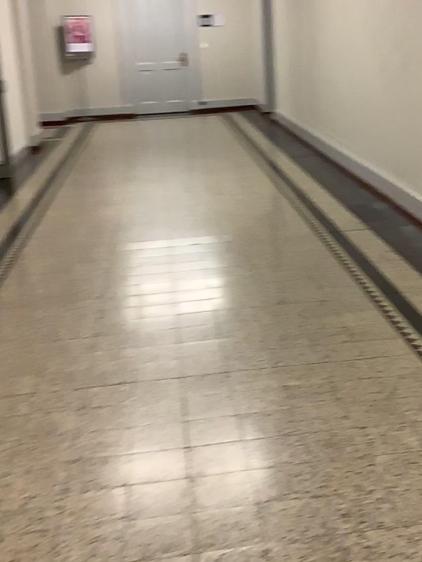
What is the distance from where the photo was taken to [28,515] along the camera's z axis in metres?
2.63

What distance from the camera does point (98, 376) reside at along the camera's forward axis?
3.59 m

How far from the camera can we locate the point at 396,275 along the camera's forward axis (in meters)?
4.57

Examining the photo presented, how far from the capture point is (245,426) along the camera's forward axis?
3.07 m

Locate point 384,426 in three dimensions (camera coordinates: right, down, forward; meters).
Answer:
(0.63, 0.52, 2.99)

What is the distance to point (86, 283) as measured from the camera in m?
4.84

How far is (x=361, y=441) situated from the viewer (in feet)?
9.52

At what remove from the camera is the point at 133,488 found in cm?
273

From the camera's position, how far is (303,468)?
109 inches

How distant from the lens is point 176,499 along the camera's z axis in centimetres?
265

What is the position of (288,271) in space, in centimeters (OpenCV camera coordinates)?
(45, -6, 480)
